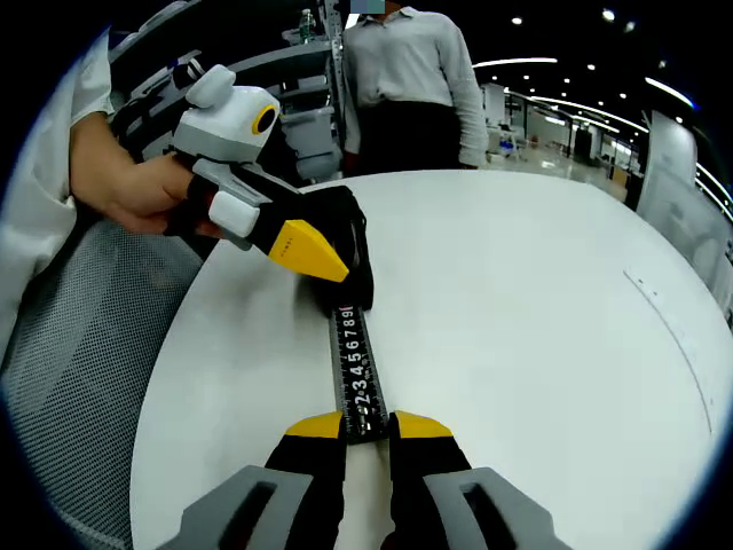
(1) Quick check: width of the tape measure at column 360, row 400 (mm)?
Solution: 25 mm.
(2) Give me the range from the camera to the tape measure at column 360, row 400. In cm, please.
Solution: 11.7 cm.
